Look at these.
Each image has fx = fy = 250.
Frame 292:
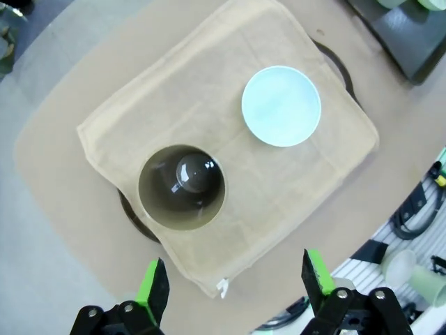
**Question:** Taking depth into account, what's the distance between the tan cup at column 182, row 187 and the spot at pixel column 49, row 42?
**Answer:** approx. 1583 millimeters

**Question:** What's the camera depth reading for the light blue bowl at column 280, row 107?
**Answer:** approx. 336 millimeters

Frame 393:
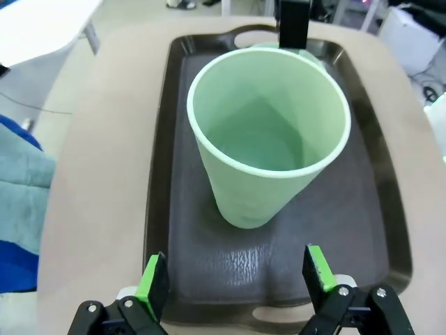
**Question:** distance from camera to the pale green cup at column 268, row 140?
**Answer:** approx. 218 millimeters

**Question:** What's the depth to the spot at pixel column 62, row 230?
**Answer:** approx. 256 millimeters

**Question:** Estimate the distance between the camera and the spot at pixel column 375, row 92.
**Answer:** approx. 358 millimeters

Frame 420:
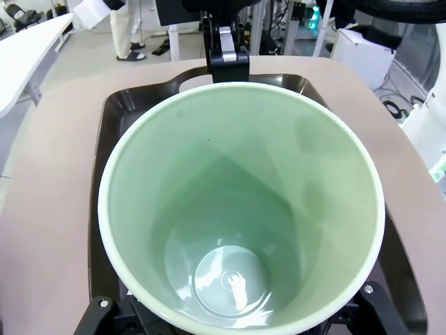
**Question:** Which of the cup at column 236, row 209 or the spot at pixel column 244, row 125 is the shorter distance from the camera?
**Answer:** the spot at pixel column 244, row 125

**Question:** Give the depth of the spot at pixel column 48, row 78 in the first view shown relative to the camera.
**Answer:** approx. 1228 millimeters

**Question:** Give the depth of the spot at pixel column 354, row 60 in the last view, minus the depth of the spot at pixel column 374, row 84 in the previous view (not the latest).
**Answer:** 1265 millimeters

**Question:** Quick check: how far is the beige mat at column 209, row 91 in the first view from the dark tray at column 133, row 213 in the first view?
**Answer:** approx. 223 millimeters

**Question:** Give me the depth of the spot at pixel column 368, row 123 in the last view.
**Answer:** approx. 346 millimeters

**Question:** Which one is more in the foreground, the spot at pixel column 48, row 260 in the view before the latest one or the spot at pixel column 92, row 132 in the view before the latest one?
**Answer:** the spot at pixel column 48, row 260 in the view before the latest one

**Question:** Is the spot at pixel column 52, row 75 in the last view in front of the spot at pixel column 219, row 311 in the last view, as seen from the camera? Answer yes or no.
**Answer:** no

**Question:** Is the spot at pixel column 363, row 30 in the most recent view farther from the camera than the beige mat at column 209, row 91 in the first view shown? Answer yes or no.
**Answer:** yes

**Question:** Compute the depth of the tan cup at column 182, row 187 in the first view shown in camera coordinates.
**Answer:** approx. 388 millimeters

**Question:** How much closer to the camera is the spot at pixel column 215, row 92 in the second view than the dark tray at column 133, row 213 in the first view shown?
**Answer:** 216 millimeters

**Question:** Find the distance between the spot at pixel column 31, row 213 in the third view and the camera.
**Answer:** approx. 228 millimeters

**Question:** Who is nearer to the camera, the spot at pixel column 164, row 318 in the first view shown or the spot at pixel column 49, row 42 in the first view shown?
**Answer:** the spot at pixel column 164, row 318 in the first view shown

